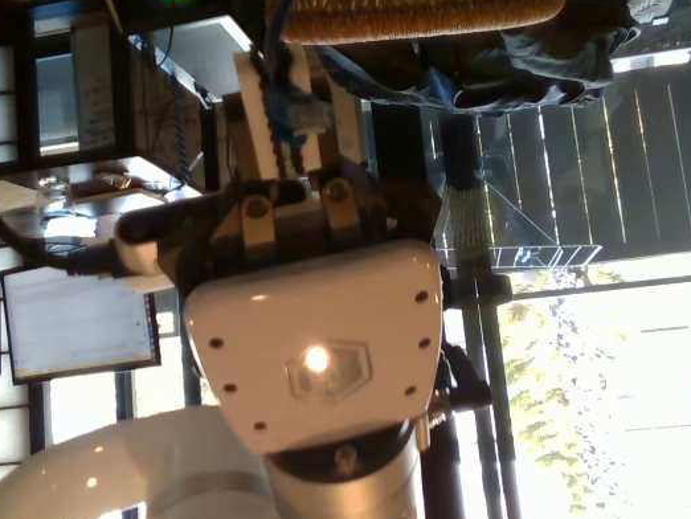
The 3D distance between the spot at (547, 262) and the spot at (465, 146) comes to 2 feet.
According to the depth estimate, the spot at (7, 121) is 8 feet from the camera.
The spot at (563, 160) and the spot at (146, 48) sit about 6 feet from each other.
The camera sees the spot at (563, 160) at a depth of 10 feet.
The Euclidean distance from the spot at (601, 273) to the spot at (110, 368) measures 6 feet.
